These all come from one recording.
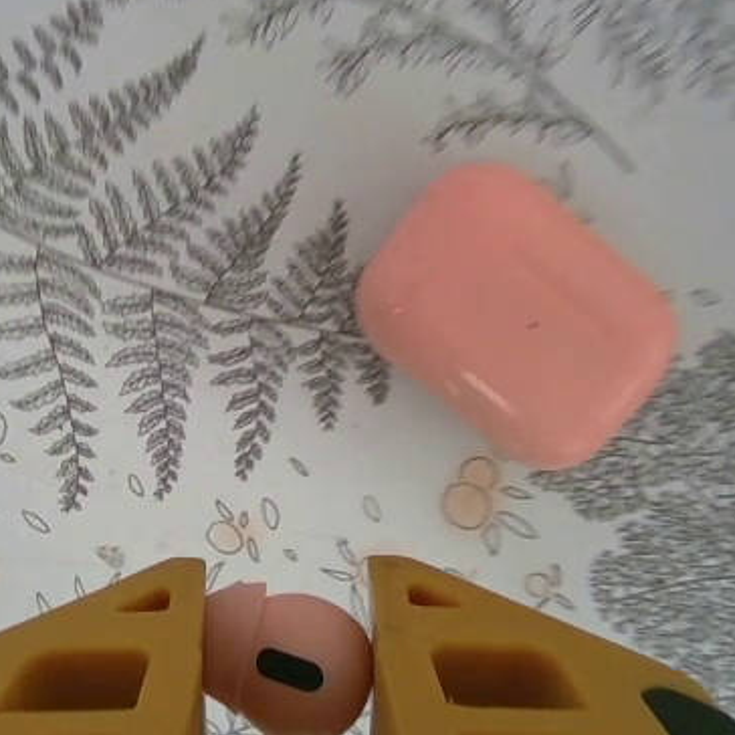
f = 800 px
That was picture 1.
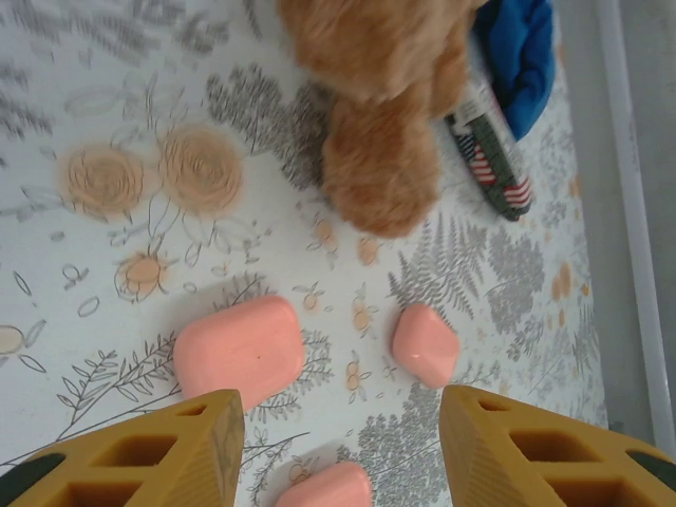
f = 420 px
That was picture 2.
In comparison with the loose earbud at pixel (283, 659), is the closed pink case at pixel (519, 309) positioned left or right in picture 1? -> right
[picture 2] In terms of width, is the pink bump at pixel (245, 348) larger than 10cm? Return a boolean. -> False
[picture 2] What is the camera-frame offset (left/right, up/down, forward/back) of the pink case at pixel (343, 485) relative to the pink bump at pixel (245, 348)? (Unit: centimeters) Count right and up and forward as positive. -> +4, -8, +4
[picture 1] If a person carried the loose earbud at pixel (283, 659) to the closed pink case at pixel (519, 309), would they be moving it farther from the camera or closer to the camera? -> farther
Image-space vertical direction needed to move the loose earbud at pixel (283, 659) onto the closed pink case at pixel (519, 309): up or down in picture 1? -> up
